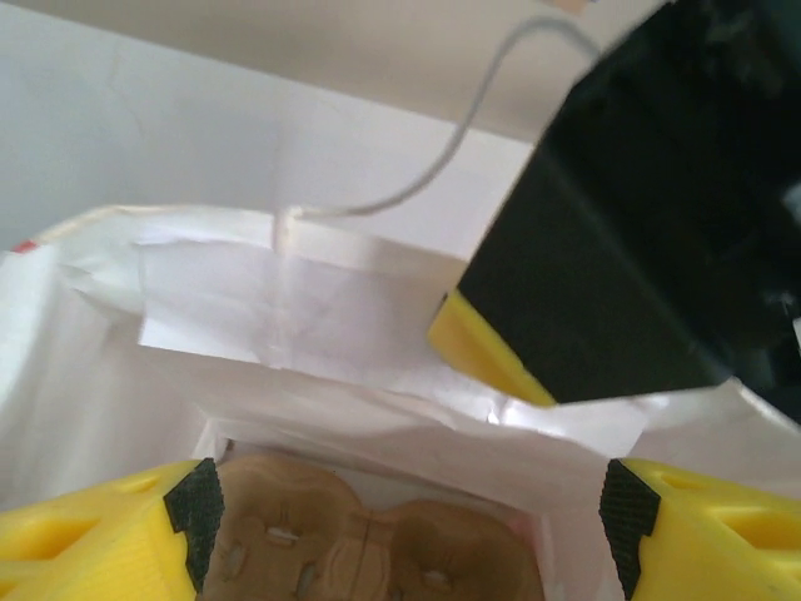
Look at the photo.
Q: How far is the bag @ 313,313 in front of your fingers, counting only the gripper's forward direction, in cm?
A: about 6.0 centimetres
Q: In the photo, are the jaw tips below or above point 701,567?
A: above
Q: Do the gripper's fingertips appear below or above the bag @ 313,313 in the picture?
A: below
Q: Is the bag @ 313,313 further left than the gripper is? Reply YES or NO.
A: YES
